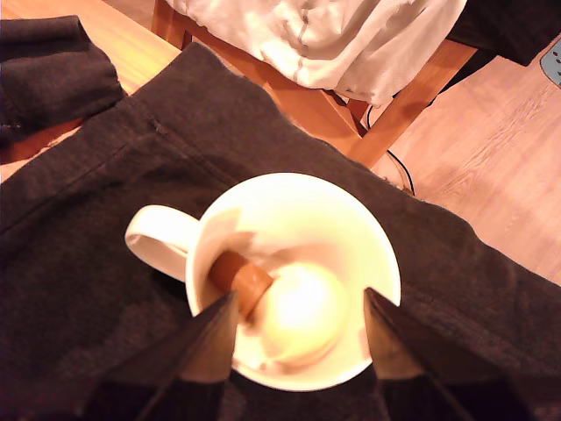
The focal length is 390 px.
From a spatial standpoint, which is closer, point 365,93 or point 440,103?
point 365,93

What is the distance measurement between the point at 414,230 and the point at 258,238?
4.43 inches

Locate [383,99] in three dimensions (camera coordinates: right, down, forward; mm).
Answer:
(97, -110, 382)

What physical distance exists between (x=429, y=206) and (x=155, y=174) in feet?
0.571

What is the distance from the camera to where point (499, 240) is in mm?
1257

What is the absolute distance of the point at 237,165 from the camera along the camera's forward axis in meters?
0.238

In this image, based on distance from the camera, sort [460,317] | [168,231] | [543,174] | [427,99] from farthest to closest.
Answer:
[543,174] → [427,99] → [460,317] → [168,231]

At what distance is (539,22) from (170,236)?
283mm

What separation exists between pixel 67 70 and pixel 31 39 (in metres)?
0.027

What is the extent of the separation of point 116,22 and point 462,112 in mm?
1447

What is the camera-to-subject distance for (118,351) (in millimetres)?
187

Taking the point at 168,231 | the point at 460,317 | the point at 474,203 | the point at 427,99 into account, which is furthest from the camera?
the point at 474,203

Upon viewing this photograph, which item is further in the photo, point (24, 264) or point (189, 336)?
point (24, 264)

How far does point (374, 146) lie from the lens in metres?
0.430

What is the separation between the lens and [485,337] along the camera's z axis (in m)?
0.237

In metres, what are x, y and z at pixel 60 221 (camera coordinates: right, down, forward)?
(-0.113, 0.004, 0.202)

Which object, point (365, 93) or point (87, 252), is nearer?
point (87, 252)

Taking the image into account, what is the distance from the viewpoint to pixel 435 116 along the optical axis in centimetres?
141.9

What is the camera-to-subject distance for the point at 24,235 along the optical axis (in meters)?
0.194

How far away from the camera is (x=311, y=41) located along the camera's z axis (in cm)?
38.6

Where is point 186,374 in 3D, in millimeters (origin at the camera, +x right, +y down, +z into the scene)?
(-21, 34, 84)

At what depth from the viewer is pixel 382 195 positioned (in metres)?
0.259

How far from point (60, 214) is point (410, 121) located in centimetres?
32.2
